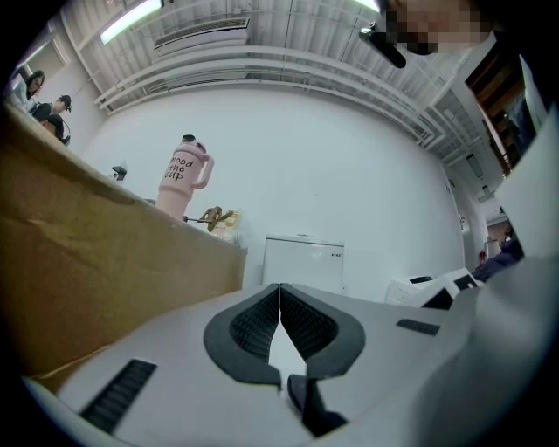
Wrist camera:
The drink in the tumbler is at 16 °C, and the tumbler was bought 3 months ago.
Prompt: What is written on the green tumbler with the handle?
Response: The tumbler with the handle is pink, not green, and its dark lettering includes the word "cup".

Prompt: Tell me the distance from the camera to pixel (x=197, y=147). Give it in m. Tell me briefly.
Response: About 0.296 m.

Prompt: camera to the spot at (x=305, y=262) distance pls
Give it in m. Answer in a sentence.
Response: It's roughly 0.523 m from the lens.

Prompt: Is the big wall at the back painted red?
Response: No, the back wall is white.

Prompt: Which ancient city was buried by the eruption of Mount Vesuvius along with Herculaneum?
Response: Pompeii

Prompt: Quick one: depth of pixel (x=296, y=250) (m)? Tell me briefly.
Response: 0.532 m, roughly.

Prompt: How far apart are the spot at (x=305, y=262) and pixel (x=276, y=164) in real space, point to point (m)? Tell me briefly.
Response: Approximately 0.691 m.

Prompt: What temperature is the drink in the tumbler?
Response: 16 °C

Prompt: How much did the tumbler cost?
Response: Can't tell from the photo.

